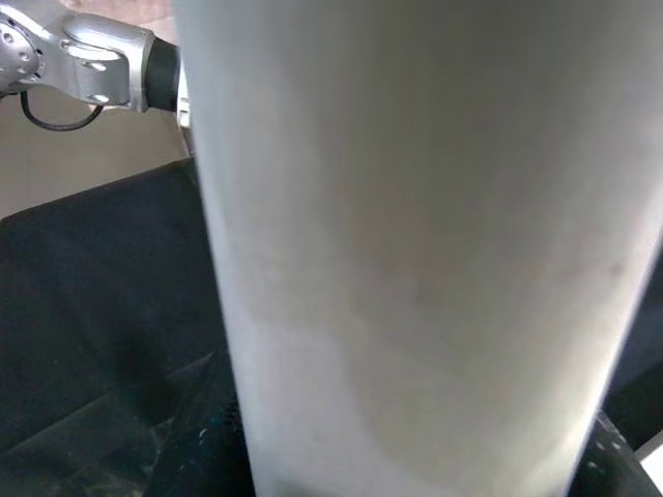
- How far does the surface at (495,436) lie from the point of view of this shot? (Unit: cm) Number only.
= 5.9
- Does the gap between the lens and the surface at (605,69) exceed 7cm? Reply YES or NO.
= NO
- In three-dimensional space, how far apart are the surface at (495,436) and the surface at (349,373)? (Unit: cm) Number only.
= 2.3
- So how far away from us is the surface at (247,462) in this picture? (Unit: cm) Number only.
= 6.7
